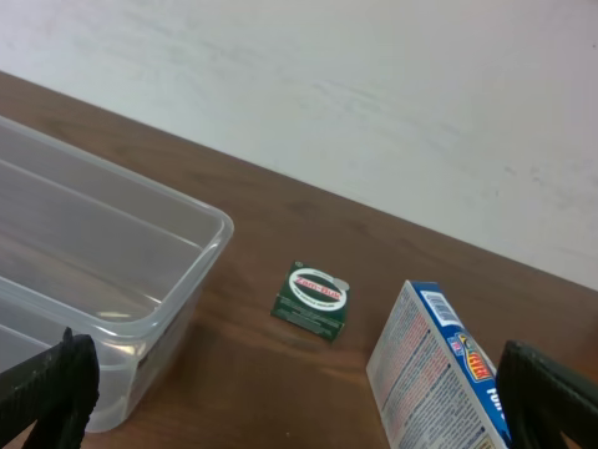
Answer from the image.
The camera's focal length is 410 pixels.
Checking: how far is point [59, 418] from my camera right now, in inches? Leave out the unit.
3.3
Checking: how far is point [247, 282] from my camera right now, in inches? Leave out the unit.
14.9
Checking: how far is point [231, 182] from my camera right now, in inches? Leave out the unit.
20.8
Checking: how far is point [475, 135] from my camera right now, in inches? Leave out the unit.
21.9
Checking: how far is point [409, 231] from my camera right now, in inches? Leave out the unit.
23.2
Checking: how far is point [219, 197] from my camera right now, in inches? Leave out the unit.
19.2
